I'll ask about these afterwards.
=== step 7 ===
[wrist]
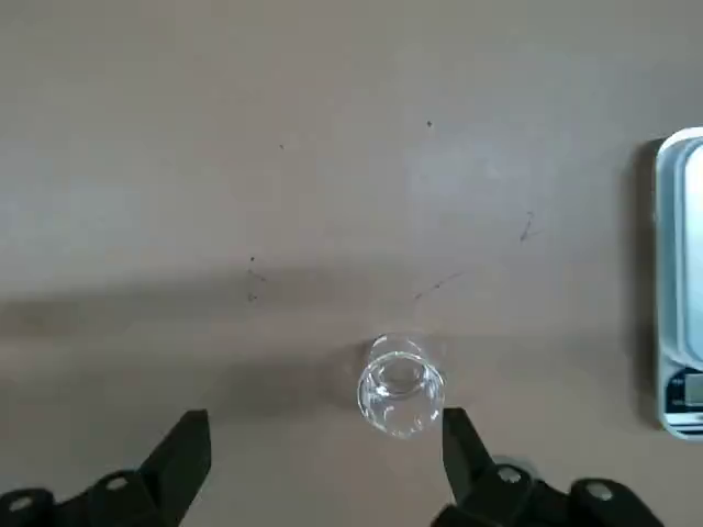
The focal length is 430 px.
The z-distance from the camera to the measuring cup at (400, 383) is 31 cm.
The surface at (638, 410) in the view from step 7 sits 30 cm from the camera.
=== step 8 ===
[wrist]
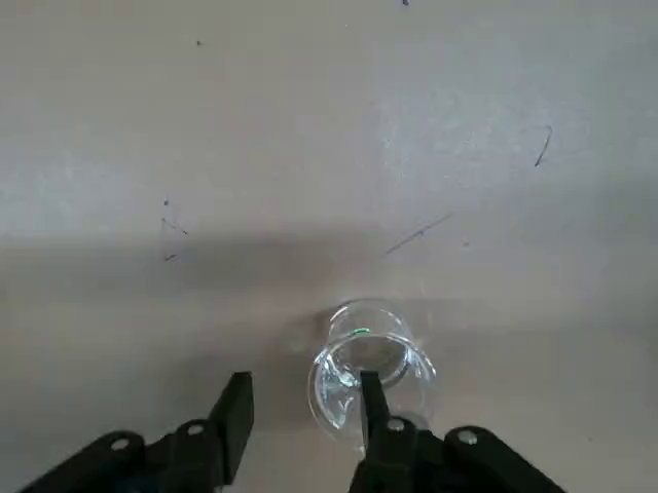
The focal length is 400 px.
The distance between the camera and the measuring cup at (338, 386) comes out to 21 cm.
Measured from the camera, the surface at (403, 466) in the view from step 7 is 31 cm away.
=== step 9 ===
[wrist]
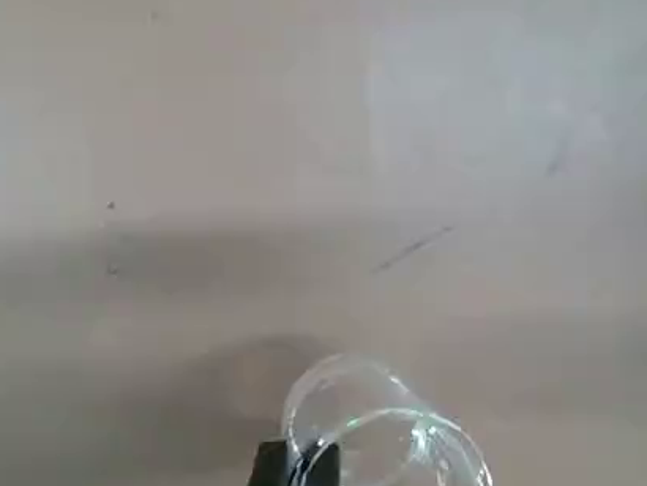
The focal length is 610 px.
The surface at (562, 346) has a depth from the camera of 26 cm.
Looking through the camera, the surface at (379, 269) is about 26 cm away.
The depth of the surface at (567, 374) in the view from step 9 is 26 cm.
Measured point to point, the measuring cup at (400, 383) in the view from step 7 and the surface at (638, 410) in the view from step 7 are 17 cm apart.
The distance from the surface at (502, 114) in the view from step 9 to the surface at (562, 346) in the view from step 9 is 10 cm.
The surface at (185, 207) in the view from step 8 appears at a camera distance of 21 cm.
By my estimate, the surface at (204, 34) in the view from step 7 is 29 cm from the camera.
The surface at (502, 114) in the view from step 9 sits 25 cm from the camera.
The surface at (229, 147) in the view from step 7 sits 30 cm from the camera.
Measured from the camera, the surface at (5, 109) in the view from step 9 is 26 cm away.
